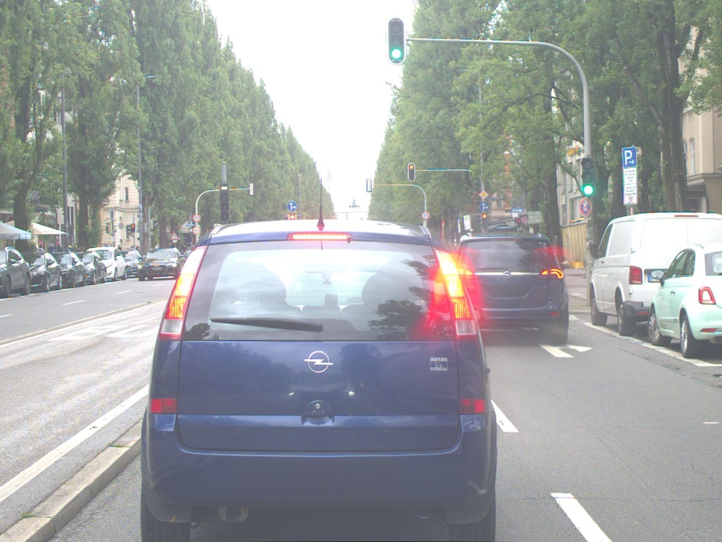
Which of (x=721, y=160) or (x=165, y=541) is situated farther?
(x=721, y=160)

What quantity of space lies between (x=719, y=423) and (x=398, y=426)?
6908mm

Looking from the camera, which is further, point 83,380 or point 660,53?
point 660,53

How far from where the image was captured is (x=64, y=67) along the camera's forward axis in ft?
261

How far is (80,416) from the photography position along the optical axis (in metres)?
12.5

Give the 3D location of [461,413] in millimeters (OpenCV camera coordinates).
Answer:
(443, 621, 6821)

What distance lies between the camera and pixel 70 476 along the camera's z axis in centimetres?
944

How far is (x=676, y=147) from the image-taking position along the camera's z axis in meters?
46.8

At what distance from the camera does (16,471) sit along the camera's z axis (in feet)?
31.6

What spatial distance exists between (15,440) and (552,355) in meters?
10.5

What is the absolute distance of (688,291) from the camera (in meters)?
20.9

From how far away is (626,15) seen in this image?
46.5m

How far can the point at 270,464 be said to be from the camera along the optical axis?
6853 mm

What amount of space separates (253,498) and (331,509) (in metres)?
0.35

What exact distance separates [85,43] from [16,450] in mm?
68156

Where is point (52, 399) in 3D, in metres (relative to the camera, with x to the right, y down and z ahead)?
(-2.77, 1.15, 13.90)

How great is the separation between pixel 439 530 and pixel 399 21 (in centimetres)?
2711

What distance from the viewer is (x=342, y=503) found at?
22.3 feet

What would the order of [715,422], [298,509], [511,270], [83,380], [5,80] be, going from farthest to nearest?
[5,80]
[511,270]
[83,380]
[715,422]
[298,509]

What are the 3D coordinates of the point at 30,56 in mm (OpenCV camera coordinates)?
(-14903, -9608, 69673)

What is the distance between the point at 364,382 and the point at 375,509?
55 centimetres

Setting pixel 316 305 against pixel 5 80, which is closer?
pixel 316 305

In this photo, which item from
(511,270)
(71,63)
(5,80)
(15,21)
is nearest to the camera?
(511,270)
